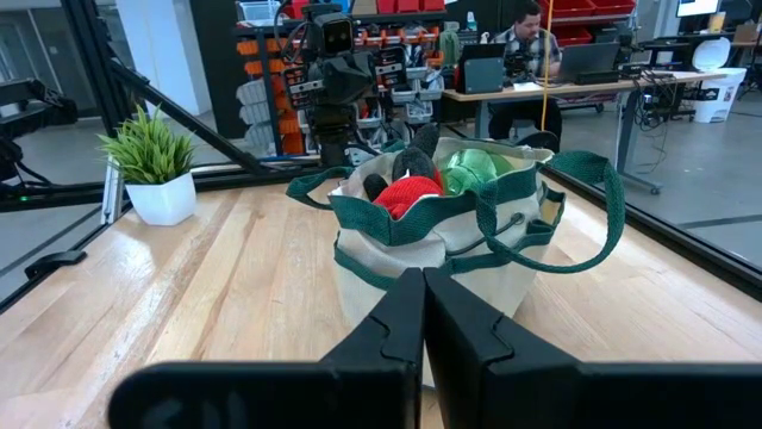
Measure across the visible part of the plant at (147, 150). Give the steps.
Real size ≈ 8.5 cm
Edge pixels: (120, 171), (171, 132)
Apparent size = √((171 − 120)² + (171 − 132)²) = 64 px
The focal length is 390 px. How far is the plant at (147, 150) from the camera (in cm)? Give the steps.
Depth = focal length × real size ÷ apparent size = 390 × 8.5 ÷ 64 = 51.8 cm
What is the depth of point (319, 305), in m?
0.376
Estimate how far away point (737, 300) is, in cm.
33.9
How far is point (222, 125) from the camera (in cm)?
435.2
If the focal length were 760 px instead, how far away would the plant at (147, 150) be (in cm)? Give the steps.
Depth = focal length × real size ÷ apparent size = 760 × 8.5 ÷ 64 = 100.9 cm
